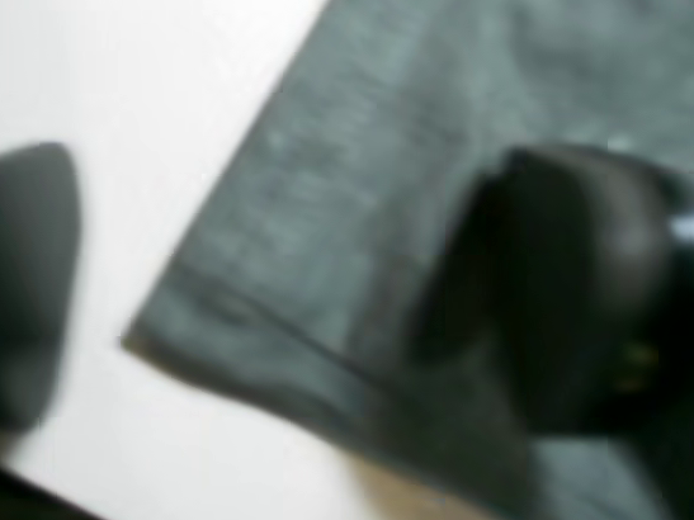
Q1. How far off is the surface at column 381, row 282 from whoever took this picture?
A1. 116mm

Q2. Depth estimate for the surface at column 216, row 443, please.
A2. 113mm

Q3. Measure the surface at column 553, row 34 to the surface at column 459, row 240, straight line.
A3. 41mm

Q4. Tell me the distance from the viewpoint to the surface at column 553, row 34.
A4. 123mm

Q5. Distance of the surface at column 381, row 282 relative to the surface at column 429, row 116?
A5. 30mm

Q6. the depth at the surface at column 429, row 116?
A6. 118mm

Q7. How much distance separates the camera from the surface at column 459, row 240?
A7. 118mm

